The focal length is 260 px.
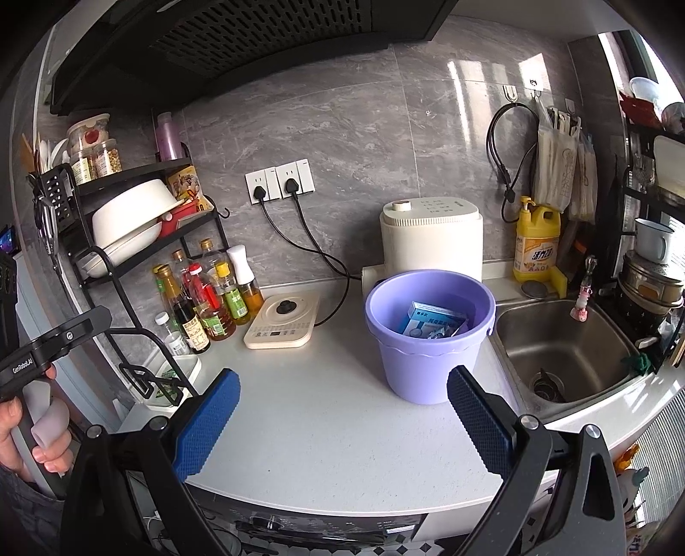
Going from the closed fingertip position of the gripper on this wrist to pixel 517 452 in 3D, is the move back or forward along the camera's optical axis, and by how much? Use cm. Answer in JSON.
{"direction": "back", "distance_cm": 7.5}

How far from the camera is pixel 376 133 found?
21.30 inches

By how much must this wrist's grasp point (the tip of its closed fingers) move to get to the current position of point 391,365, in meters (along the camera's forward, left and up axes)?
(0.245, -0.072, -0.071)

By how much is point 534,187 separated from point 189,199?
3.009 feet

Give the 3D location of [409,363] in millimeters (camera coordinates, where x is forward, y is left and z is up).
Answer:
(331, -88, -93)

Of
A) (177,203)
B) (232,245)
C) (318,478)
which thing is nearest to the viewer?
(318,478)

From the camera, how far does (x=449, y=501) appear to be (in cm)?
24.2

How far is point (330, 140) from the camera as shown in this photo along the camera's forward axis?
55.7 cm

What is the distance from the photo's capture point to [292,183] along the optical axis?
0.605m

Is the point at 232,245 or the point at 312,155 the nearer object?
the point at 312,155

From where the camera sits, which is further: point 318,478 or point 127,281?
point 127,281

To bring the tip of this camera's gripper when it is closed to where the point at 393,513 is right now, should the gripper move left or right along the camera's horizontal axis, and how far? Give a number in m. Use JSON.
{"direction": "right", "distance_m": 0.065}

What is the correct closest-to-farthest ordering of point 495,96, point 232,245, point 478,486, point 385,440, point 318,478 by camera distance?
point 478,486 < point 318,478 < point 385,440 < point 495,96 < point 232,245

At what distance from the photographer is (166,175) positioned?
22.86 inches

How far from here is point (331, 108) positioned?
1.691ft

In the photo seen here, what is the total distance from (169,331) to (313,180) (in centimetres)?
54.3

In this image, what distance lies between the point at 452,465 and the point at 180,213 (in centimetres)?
71.8

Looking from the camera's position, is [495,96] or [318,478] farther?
[495,96]

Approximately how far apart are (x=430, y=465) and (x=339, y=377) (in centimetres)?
24.5

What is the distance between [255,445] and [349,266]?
512mm

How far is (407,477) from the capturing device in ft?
0.950

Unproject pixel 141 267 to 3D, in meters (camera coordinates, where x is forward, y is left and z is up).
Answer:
(0.540, 0.527, 0.066)

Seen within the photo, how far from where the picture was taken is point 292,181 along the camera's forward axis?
60.4 cm

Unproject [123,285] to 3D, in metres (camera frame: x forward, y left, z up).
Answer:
(0.478, 0.535, 0.018)

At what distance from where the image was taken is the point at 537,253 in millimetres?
557

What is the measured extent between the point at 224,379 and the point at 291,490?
1.065 ft

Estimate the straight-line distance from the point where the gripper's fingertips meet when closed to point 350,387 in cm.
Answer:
35.7
